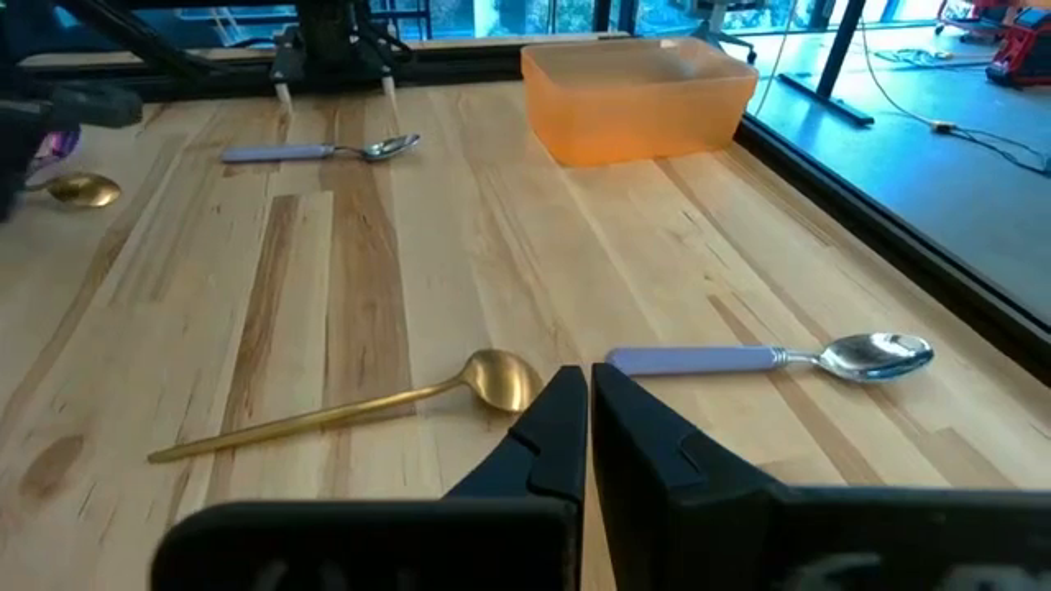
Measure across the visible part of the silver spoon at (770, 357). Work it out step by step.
Actual size ≈ 16.5 cm
Opposite edges: (606, 357), (931, 357)
Apparent size = 931 - 606 = 325 px
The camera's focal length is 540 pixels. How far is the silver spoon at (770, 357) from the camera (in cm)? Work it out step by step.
Depth = focal length · actual size / apparent size = 540 · 16.5 / 325 = 27.4 cm
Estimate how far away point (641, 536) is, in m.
0.069
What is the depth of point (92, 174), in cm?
39.7
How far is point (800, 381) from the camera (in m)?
0.278
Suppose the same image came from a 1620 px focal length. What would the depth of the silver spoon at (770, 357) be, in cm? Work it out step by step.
Depth = focal length · actual size / apparent size = 1620 · 16.5 / 325 = 82.2 cm
